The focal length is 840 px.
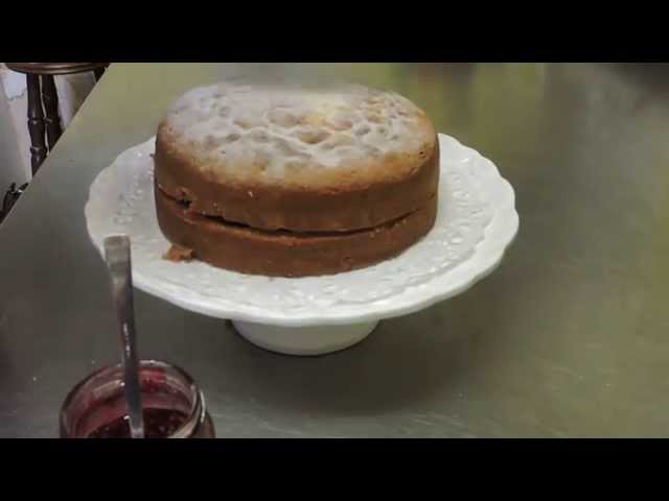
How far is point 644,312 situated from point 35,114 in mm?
1164

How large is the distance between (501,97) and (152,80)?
1.92 feet

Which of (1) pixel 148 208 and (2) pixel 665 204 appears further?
(2) pixel 665 204

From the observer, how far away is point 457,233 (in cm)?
77

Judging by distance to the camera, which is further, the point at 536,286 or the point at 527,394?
the point at 536,286

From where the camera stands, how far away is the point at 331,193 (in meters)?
0.70

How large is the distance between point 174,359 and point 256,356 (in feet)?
0.25

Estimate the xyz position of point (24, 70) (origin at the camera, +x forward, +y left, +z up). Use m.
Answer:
(1.38, 0.51, 0.30)

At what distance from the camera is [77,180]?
3.51 feet

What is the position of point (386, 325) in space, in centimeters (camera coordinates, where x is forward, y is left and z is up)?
(82, -5, -7)

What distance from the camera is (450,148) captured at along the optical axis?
92 centimetres

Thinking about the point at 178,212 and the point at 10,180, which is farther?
the point at 10,180

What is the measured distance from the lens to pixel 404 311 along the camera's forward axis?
0.66 meters

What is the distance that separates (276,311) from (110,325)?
239mm

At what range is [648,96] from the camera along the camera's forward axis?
4.61 ft

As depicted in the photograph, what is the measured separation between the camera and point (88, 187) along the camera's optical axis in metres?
1.05

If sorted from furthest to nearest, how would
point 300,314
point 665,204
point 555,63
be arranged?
point 555,63
point 665,204
point 300,314

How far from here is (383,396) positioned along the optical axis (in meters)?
0.73

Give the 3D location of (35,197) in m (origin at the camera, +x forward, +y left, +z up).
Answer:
(1.02, 0.37, 0.06)

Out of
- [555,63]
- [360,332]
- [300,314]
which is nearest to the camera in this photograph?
[300,314]

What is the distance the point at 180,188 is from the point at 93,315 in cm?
18

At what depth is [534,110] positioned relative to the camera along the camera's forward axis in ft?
4.41

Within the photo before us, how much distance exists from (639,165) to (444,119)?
292mm
